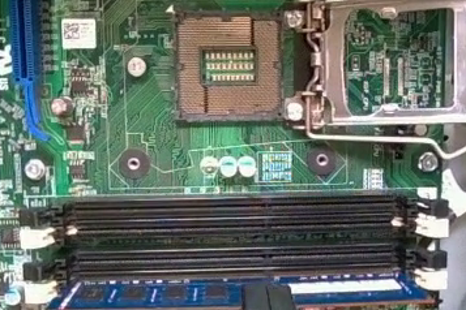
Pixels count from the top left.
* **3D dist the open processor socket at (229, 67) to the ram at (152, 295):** 3.6 inches
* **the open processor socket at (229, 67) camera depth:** 7.9 inches
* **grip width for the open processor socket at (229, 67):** 1.5 inches
